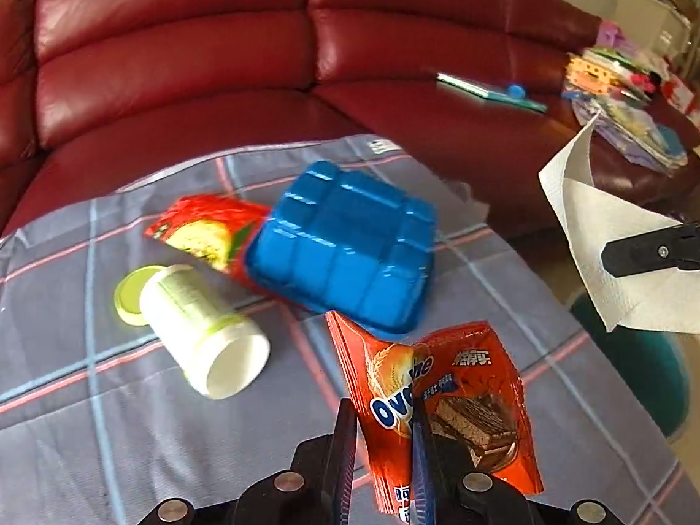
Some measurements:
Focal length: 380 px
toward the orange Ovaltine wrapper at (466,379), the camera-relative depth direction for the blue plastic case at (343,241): closer
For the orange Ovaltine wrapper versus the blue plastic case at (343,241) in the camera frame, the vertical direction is down.
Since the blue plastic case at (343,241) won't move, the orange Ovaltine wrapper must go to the left in the image to meet it.
